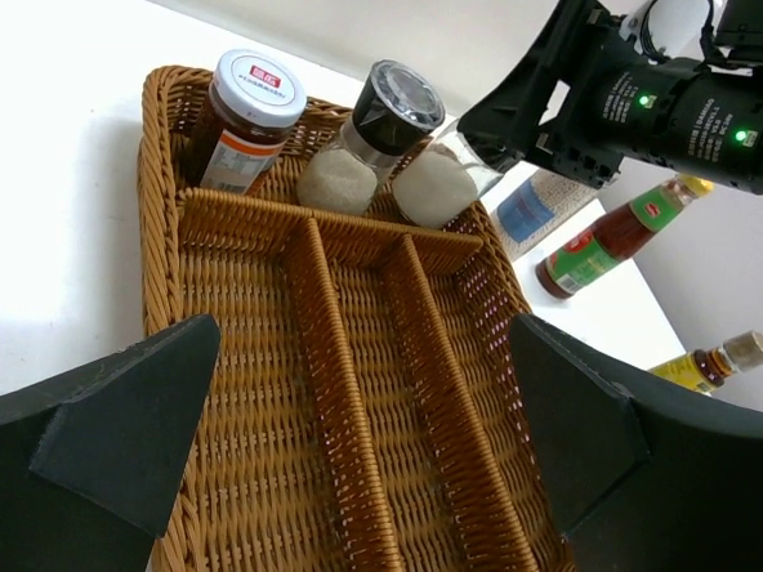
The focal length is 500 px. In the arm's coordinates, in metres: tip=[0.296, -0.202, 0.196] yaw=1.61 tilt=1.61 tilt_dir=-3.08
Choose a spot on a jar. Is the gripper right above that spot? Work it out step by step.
Jar: pixel (255, 98)
Where the gripper would land: (188, 496)
Offset right in the picture ≈ -0.039 m (as if seen from straight overhead; perspective puts the point's pixel right of the landing spot)
Offset up in the picture ≈ 0.206 m
Picture right, in the arm's axes = (cos(yaw), sin(yaw)) = (cos(1.61), sin(1.61)) = (-0.039, 0.999)
Picture up, in the arm's axes = (-sin(yaw), cos(yaw)) = (-0.999, -0.039)
Move = offset right × picture right + offset up × picture up = -0.039 × (-0.039, 0.999) + 0.206 × (-0.999, -0.039) = (-0.204, -0.047) m
New position = tip + move = (0.296, -0.202) + (-0.204, -0.047) = (0.092, -0.249) m
Length of the move = √((-0.204)² + (-0.047)²) = 0.209 m
Lined up (within 0.02 m)? 0.209 ≥ 0.02, so no
